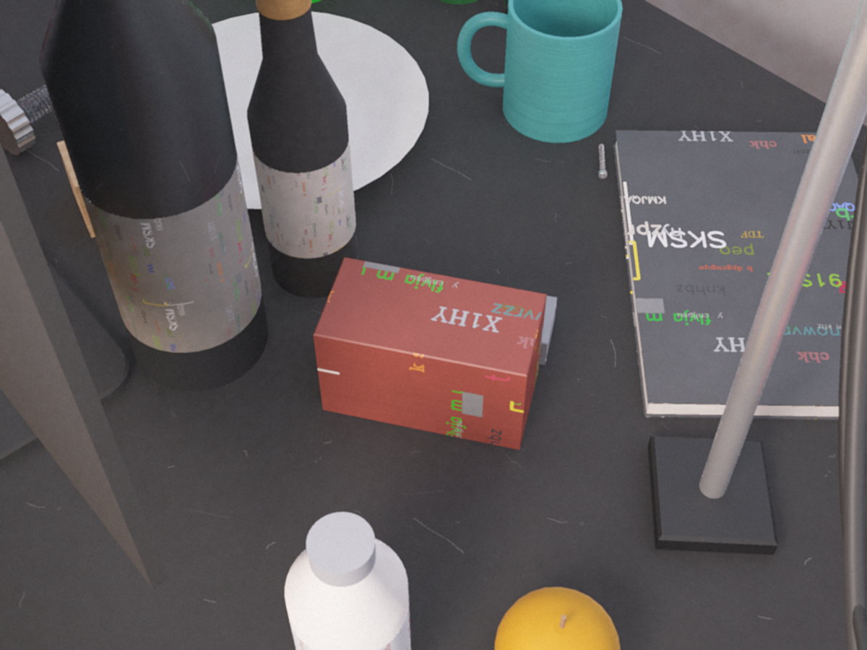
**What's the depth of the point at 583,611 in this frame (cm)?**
Approximately 58.0 cm.

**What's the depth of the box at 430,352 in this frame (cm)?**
Approximately 65.9 cm.

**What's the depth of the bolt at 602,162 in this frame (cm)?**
Approximately 86.0 cm.

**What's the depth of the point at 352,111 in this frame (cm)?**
Approximately 89.9 cm.

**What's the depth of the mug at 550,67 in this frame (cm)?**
Approximately 82.8 cm.

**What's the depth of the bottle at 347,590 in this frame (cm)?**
Approximately 51.2 cm.

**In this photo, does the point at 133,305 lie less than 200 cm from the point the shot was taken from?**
yes

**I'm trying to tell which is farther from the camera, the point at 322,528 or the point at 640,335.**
The point at 640,335 sits farther back.

